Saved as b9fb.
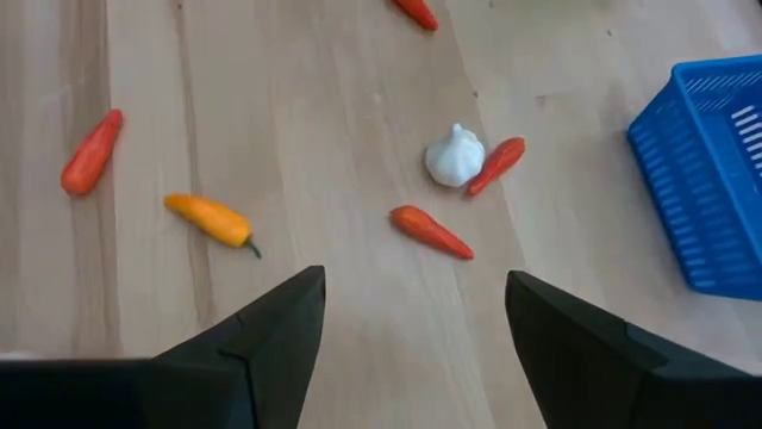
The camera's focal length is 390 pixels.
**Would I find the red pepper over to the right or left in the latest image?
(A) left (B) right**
A

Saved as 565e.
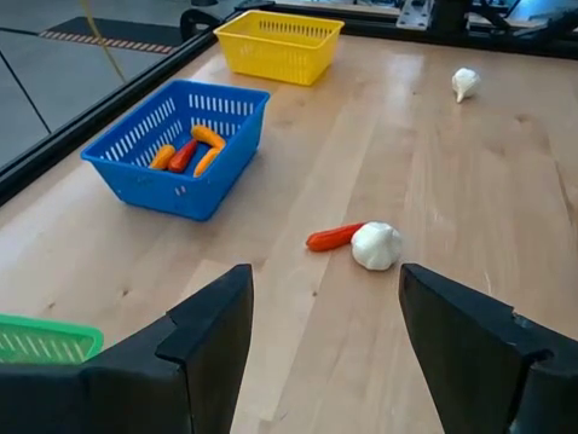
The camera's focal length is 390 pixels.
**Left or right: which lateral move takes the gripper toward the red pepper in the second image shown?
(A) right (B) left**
B

